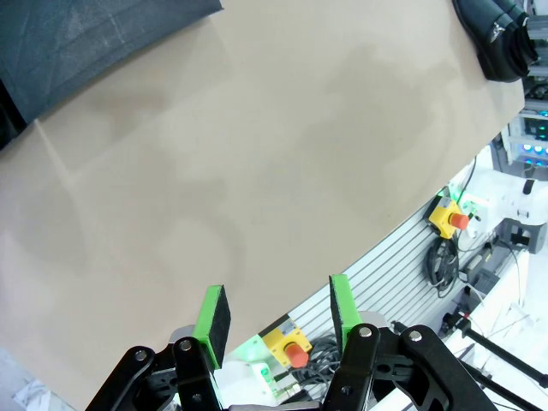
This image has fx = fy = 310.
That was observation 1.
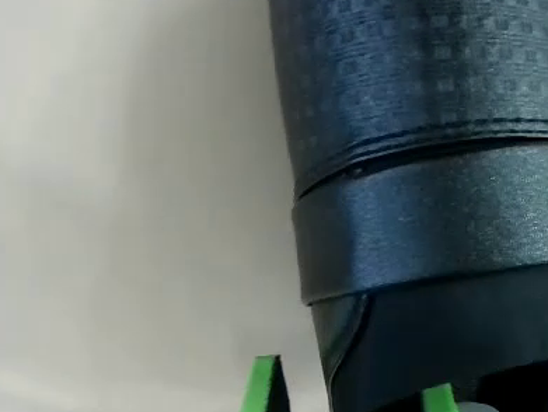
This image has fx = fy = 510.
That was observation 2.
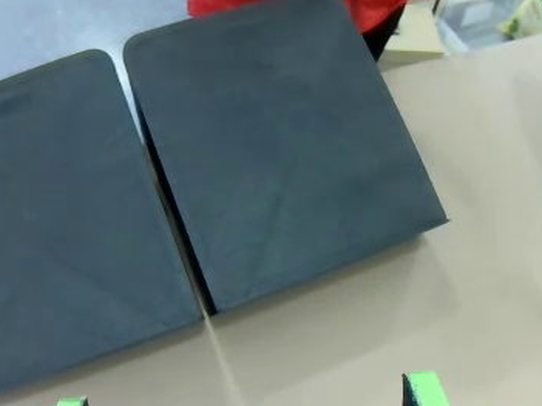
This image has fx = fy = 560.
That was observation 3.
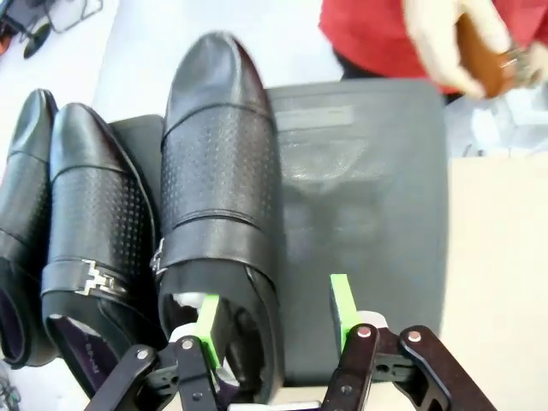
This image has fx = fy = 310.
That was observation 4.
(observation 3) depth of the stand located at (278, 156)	0.466 metres
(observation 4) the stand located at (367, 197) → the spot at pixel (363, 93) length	0.079 metres
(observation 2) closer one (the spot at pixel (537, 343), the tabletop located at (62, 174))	the spot at pixel (537, 343)
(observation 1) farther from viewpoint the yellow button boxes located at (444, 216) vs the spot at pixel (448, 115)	the yellow button boxes located at (444, 216)
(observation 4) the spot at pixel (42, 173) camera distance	0.221 metres
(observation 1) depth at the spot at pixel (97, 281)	0.325 metres
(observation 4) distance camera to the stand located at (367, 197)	0.227 metres
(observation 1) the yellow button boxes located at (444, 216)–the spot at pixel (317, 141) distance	0.459 metres
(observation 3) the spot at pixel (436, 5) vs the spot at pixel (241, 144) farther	the spot at pixel (436, 5)
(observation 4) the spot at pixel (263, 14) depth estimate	1.452 metres
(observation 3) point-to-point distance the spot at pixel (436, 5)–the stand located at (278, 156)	1.470 metres
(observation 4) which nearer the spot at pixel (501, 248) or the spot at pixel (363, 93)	the spot at pixel (363, 93)
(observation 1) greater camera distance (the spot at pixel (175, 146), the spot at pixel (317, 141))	the spot at pixel (317, 141)
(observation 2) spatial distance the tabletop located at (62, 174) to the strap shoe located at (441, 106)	0.133 metres
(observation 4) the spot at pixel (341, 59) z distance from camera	0.514 metres
